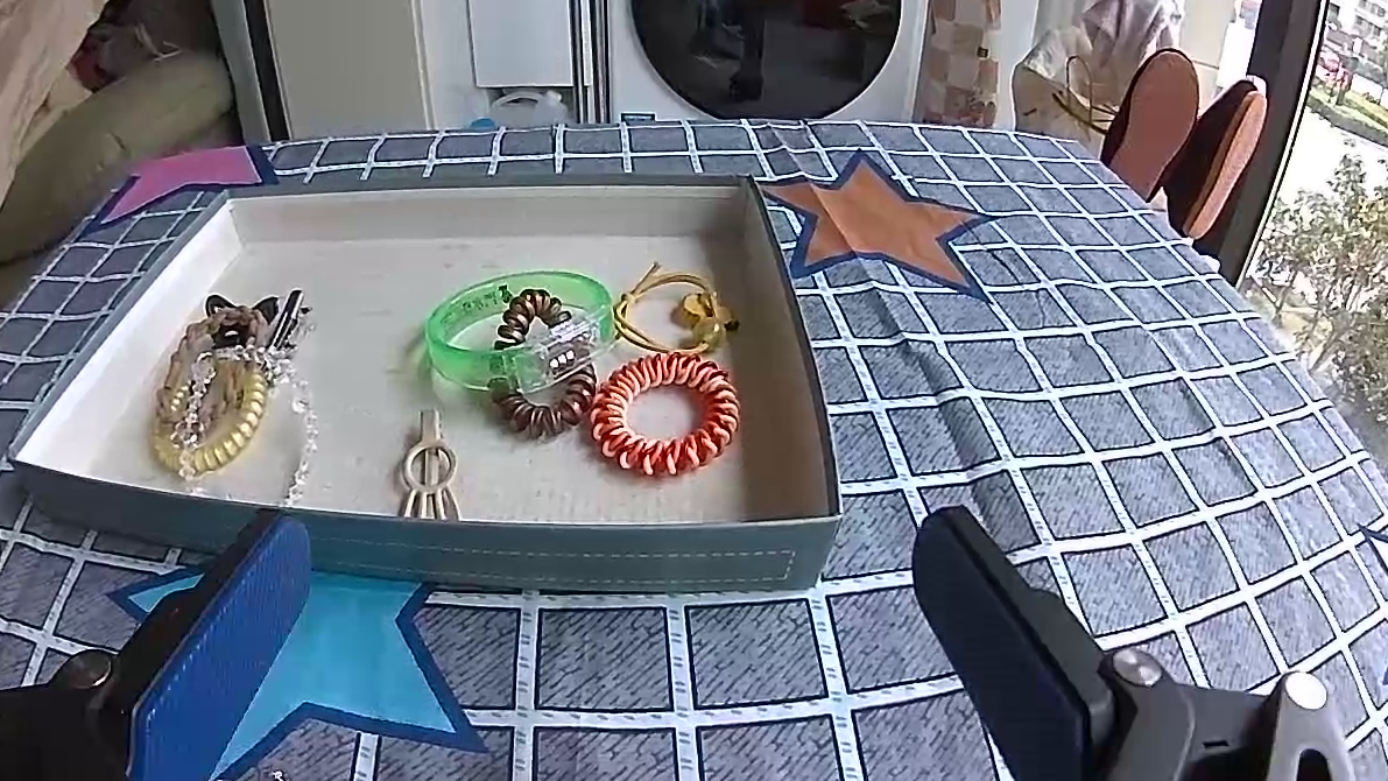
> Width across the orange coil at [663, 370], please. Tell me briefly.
Approximately 5.2 centimetres.
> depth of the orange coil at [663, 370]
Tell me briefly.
27.0 centimetres, roughly.
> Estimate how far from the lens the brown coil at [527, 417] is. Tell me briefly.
Around 25.5 centimetres.
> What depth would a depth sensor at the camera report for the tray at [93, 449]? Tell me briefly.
Maybe 24.4 centimetres.
